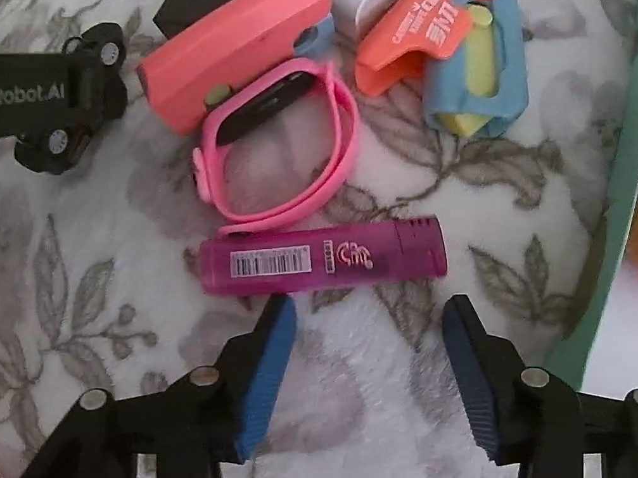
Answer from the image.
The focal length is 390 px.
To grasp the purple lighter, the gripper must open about 2 centimeters.
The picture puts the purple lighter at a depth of 12 centimeters.
